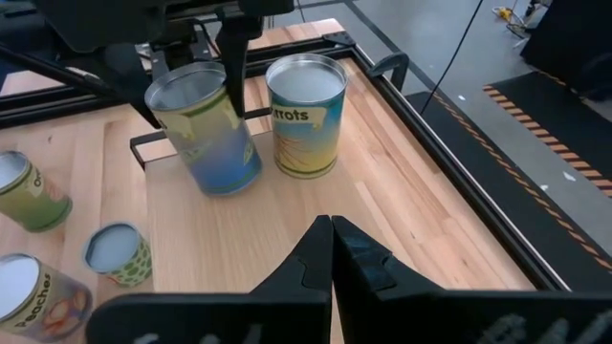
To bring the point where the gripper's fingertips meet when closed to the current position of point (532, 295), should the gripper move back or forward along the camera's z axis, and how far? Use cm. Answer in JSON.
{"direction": "back", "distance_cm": 7.4}

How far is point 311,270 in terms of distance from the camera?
2.60 inches

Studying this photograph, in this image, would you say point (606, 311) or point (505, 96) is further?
point (505, 96)

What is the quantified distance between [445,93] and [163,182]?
6.688 ft

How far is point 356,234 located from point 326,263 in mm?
22

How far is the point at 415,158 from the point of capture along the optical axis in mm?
525

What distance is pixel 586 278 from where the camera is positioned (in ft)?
4.07

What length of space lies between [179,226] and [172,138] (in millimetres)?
82

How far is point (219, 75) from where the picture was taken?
0.24m

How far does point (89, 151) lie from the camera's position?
52.7 cm

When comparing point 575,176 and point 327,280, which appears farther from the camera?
point 575,176

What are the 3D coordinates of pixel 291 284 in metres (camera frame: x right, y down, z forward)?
(-0.003, 0.021, 0.060)

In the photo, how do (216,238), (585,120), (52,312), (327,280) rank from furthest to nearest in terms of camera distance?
(585,120) → (52,312) → (216,238) → (327,280)

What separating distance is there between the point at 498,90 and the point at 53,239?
233.8 centimetres

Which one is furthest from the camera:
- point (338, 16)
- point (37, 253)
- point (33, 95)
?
point (338, 16)

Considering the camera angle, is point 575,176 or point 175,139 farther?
point 575,176

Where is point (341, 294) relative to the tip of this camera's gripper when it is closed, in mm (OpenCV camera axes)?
(0, 15, -22)

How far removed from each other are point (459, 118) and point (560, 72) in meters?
0.84

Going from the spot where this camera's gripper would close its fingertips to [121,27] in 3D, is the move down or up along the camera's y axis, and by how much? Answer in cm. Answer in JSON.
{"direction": "up", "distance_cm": 9.2}

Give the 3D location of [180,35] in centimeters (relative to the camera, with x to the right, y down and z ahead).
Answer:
(-21.8, -24.4, 54.2)

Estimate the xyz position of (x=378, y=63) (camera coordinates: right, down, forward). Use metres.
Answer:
(0.152, -0.227, 0.634)

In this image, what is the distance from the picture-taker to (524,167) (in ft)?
5.22

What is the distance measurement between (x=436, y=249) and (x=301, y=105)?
0.998 ft

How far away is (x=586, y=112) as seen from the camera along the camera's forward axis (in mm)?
1863

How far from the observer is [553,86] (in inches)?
79.67

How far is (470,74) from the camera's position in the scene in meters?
2.11

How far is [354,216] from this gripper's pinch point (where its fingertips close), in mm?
182
